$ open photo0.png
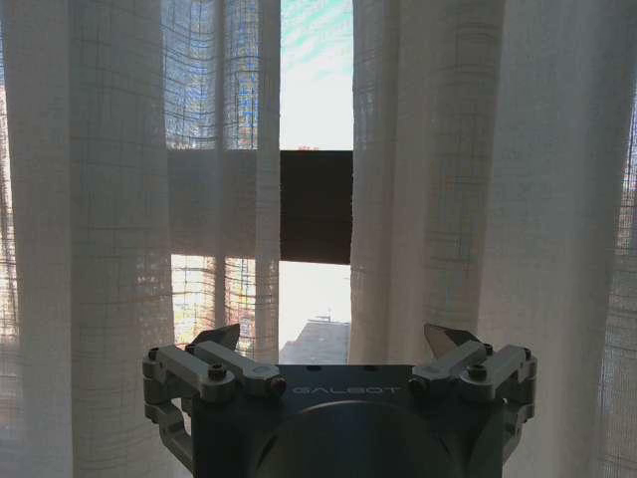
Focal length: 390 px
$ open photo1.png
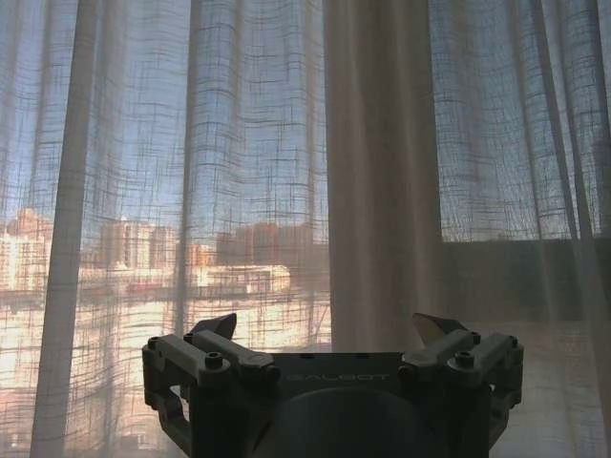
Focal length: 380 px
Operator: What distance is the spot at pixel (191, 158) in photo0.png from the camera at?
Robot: Around 15 inches.
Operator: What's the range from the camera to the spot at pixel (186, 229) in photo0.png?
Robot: Estimated at 16 inches.
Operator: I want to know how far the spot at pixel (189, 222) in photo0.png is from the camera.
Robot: It's roughly 15 inches from the lens.
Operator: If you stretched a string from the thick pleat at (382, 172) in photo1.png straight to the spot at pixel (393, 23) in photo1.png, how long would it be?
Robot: 11 inches
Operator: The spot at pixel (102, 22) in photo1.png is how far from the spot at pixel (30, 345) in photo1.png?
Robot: Best guess: 23 inches.
